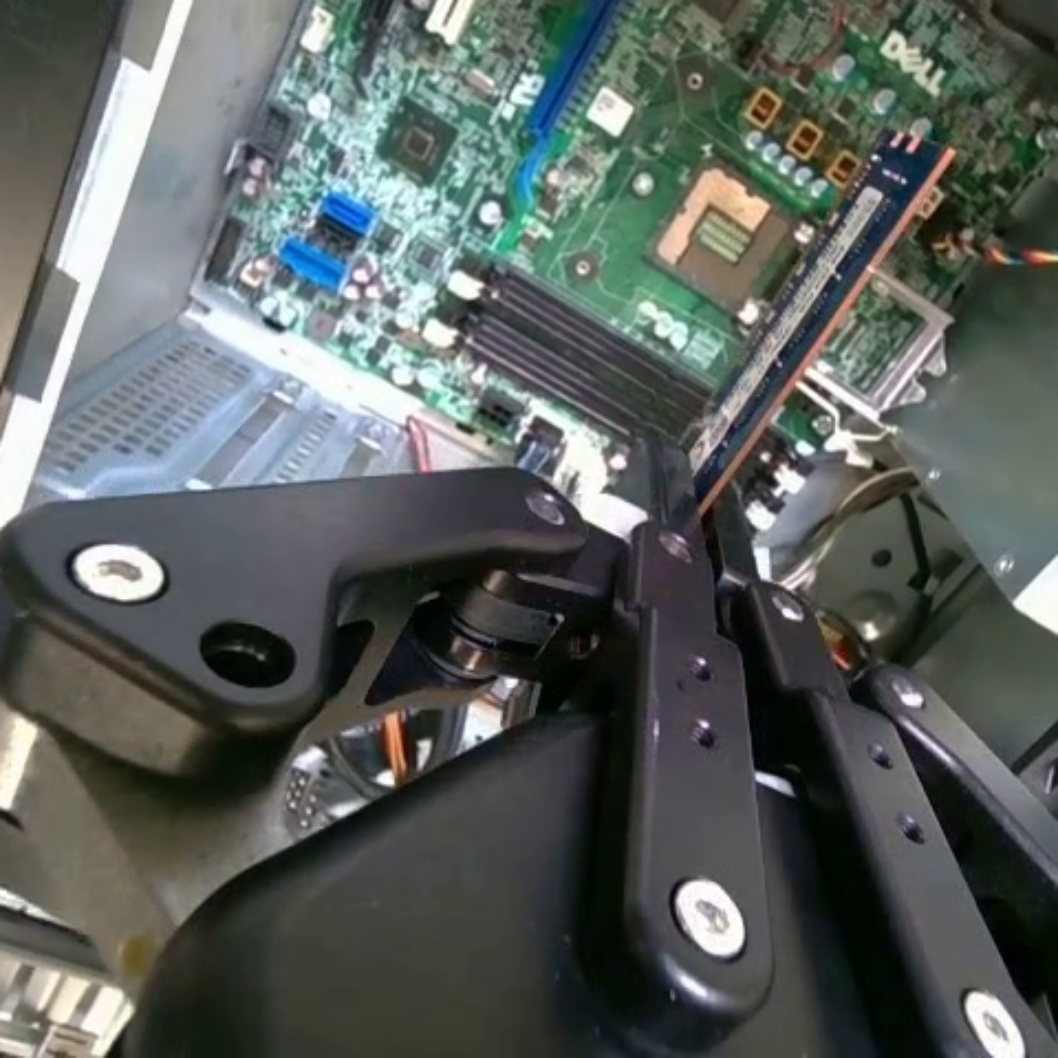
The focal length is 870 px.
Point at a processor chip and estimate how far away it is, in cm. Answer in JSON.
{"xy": [726, 241], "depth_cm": 32.8}
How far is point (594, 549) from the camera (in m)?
0.116
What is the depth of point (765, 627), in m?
0.115
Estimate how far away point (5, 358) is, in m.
0.183
